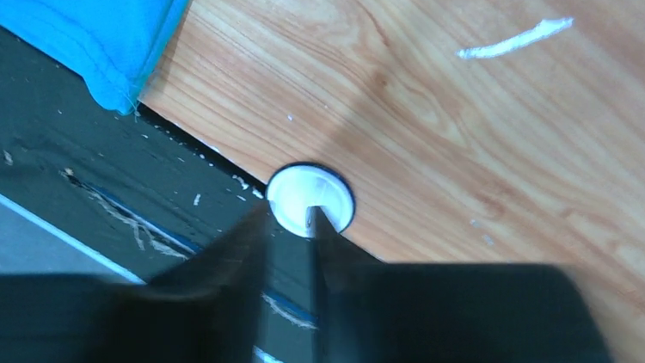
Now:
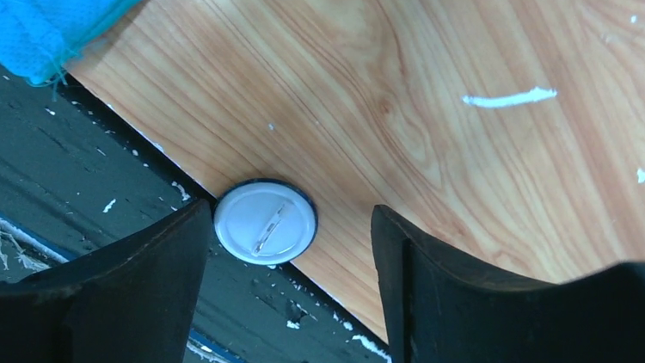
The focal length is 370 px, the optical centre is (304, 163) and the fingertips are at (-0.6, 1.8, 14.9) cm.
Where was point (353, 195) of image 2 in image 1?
[381, 168]
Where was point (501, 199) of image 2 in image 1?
[545, 150]
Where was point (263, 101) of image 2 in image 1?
[278, 98]
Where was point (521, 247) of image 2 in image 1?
[595, 202]
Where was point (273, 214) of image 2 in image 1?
[313, 192]
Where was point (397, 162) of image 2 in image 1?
[412, 130]
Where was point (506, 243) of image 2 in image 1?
[571, 200]
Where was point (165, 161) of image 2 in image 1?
[223, 160]
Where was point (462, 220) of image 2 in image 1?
[505, 179]
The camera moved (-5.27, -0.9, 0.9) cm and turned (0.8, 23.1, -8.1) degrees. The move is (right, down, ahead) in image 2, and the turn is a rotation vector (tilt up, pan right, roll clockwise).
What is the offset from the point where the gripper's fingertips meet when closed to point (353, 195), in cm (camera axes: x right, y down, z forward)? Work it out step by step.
Same point in image 1: (381, 168)
Lens distortion: small
Corrected for the turn = (381, 168) rotated by (-0.8, -23.1, 8.1) degrees = (228, 173)
Shift in x = 228 - 353 = -125 px
Pixels from centre = 228 - 304 = -76 px
Depth = (focal length · move right - pixels from centre · move ahead) / shift = (370 · (-5.27) - (-76) · 0.9) / (-125) = (-1949.9 - (-68.4)) / (-125) = -1881.5 / (-125) = 15.1 cm
Right of the camera = (x - centre x) · depth / focal length = (353 - 304) · 15.1 / 370 = 2.0 cm
Down from the camera = (y - centre y) · depth / focal length = (195 - 163) · 15.1 / 370 = 1.3 cm
Offset = (right, down, depth) - fingertips = (2.0, 1.3, 15.1) - (-0.6, 1.8, 14.9) = (2.6, -0.5, 0.2) cm
Between the fingers? maybe
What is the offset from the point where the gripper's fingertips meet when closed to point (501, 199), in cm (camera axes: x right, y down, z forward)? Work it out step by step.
Same point in image 1: (545, 150)
Lens distortion: small
Corrected for the turn = (545, 150) rotated by (-0.8, -23.1, 8.1) degrees = (369, 176)
Shift in x = 369 - 501 = -132 px
Pixels from centre = 369 - 304 = 65 px
Depth = (focal length · move right - pixels from centre · move ahead) / shift = (370 · (-5.27) - 65 · 0.9) / (-132) = (-1949.9 - 58.5) / (-132) = -2008.4 / (-132) = 15.2 cm
Right of the camera = (x - centre x) · depth / focal length = (501 - 304) · 15.2 / 370 = 8.1 cm
Down from the camera = (y - centre y) · depth / focal length = (199 - 163) · 15.2 / 370 = 1.5 cm
Offset = (right, down, depth) - fingertips = (8.1, 1.5, 15.2) - (-0.6, 1.8, 14.9) = (8.7, -0.3, 0.3) cm
Between the fingers? no
